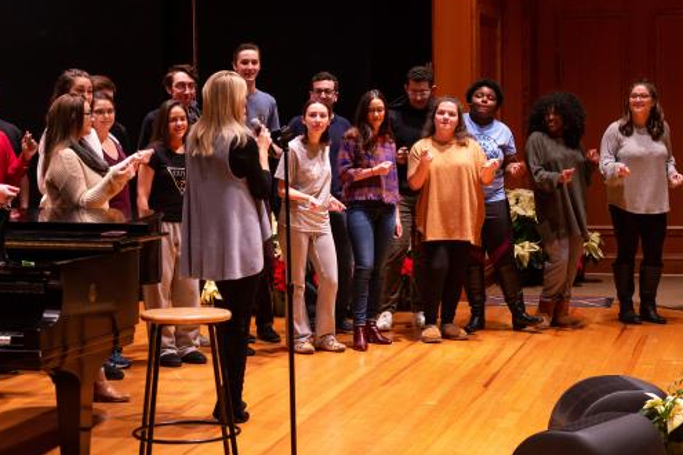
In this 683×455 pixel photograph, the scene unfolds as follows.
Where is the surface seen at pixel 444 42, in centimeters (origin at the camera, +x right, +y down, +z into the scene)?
(72, -129, 917)

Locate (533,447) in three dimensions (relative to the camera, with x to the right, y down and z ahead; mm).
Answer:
(683, 784, 4713)

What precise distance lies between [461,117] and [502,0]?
304 cm

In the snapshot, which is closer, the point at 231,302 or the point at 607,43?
the point at 231,302

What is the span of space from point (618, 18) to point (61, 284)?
746 centimetres

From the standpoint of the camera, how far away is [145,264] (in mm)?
5654

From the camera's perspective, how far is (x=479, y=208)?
25.6ft

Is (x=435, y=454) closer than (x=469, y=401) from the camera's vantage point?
Yes

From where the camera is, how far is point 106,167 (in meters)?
6.14

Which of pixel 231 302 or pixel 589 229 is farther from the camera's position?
pixel 589 229

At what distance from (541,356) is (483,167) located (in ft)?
3.77

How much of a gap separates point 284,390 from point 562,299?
2429 millimetres

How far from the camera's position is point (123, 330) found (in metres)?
4.87

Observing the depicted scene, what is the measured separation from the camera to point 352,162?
755cm

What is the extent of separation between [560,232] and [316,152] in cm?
176

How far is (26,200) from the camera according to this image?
26.1 ft

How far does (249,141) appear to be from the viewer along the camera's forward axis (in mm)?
5491

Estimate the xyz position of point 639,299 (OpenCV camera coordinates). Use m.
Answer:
(2.06, 0.50, 9.13)

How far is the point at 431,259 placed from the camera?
7.73m

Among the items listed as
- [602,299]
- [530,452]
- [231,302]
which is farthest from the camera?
[602,299]

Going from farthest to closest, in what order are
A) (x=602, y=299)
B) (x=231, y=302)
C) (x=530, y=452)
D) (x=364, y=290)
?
(x=602, y=299)
(x=364, y=290)
(x=231, y=302)
(x=530, y=452)

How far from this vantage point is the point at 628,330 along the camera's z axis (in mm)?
8170

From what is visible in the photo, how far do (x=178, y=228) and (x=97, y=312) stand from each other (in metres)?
2.41
